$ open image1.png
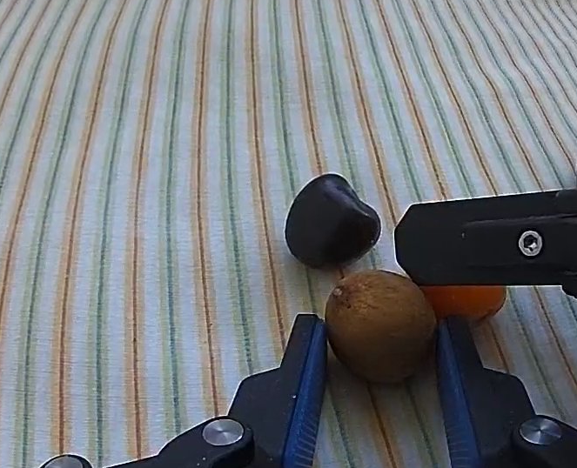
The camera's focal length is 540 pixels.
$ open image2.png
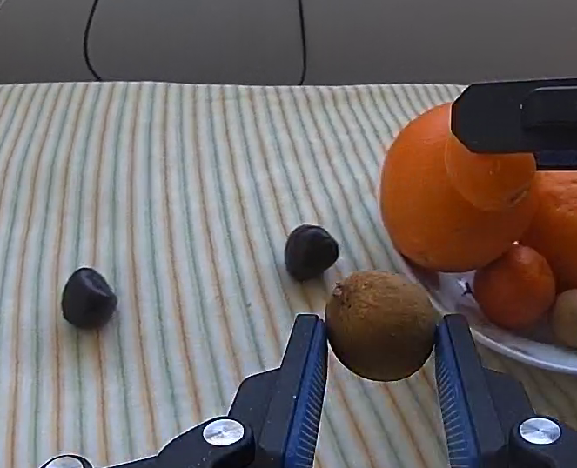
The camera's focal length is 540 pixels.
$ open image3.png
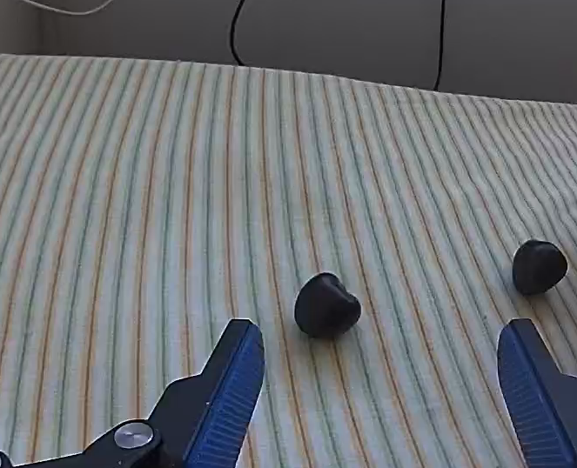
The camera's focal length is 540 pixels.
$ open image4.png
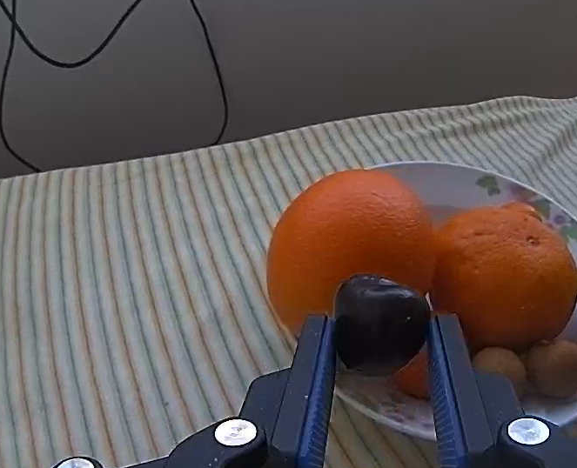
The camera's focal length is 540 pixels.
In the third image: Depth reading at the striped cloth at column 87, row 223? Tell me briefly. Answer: I'd estimate 22.7 cm.
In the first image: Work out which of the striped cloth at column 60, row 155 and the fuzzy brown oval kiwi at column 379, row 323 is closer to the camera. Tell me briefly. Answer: That's the fuzzy brown oval kiwi.
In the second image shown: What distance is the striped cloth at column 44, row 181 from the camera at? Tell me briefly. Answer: That's 27.1 cm.
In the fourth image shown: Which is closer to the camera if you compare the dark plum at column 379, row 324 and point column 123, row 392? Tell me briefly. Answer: The dark plum at column 379, row 324 is in front.
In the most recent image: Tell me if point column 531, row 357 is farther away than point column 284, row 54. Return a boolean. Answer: false
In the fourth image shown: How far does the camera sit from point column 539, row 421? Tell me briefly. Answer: 7.6 cm or so.
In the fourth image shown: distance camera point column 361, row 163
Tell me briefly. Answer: 36.3 cm, roughly.
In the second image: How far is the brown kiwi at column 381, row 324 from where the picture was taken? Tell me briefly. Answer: 11.9 cm or so.
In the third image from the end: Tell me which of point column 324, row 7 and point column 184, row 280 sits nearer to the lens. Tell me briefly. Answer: Point column 184, row 280 is nearer.
